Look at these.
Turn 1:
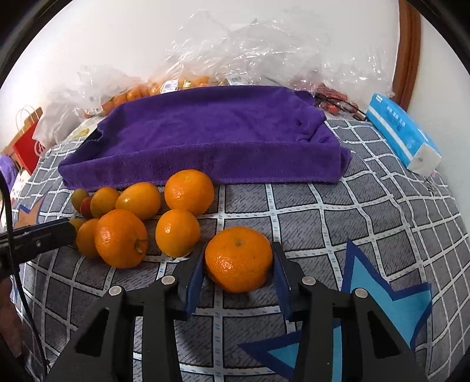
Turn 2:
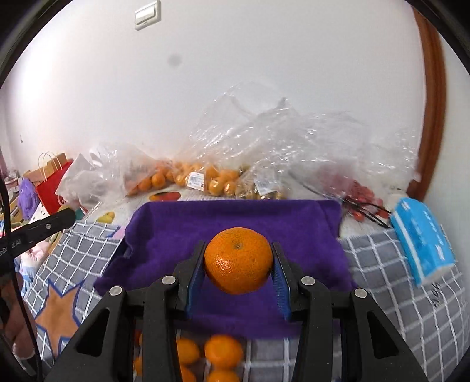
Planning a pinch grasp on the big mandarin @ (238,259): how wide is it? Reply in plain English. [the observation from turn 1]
Width-wise, the big mandarin @ (238,259) comes in at 3.9 centimeters.

